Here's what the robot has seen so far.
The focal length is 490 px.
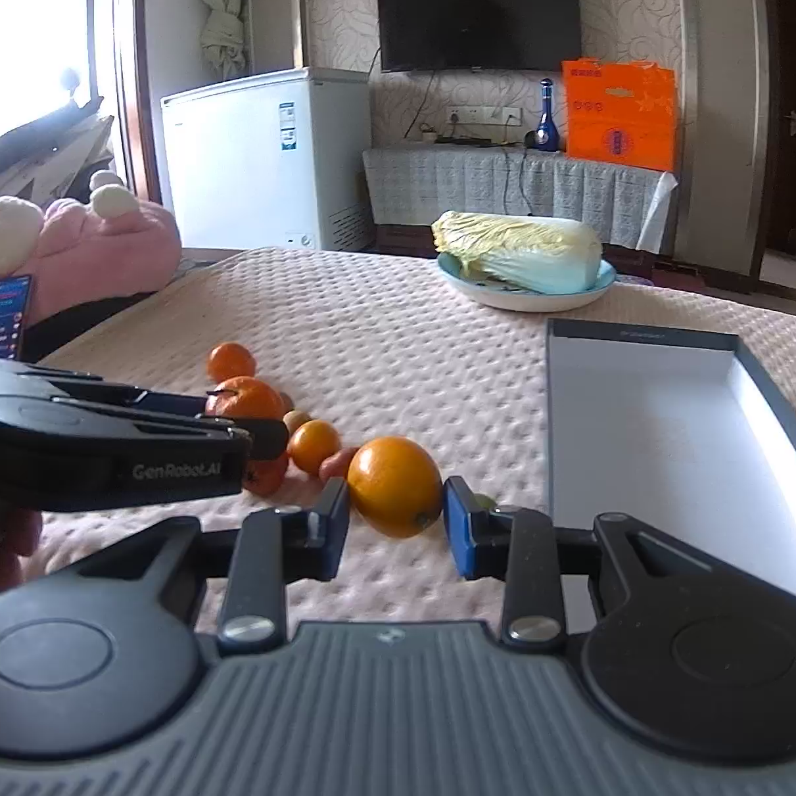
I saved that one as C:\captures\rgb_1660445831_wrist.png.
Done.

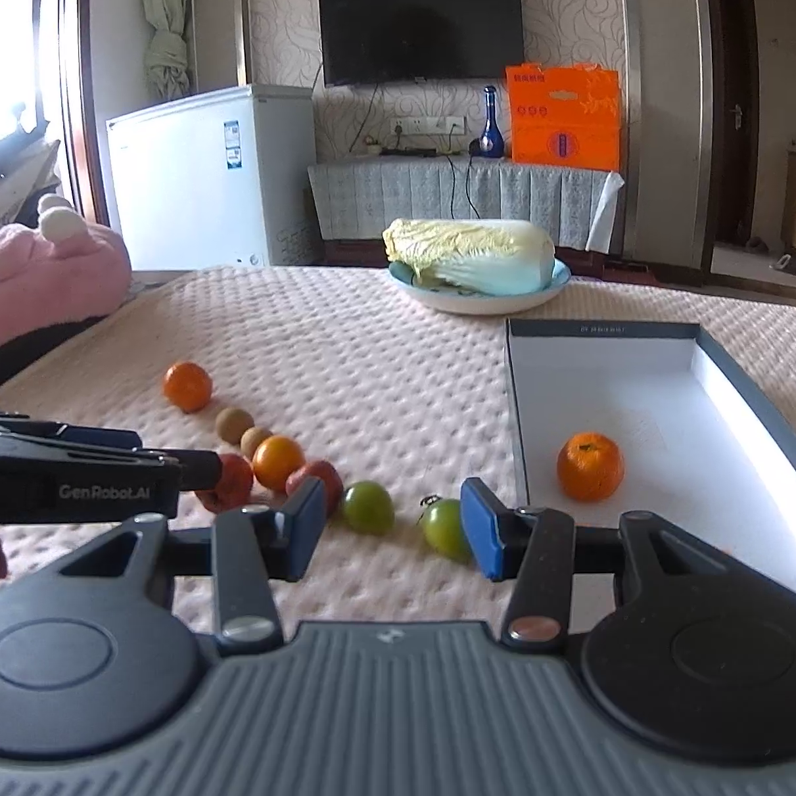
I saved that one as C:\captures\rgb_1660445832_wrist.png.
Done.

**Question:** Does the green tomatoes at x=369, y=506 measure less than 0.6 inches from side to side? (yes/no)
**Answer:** no

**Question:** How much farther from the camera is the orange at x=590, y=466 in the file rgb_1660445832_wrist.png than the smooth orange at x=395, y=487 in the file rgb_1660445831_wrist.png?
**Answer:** 3.9 inches

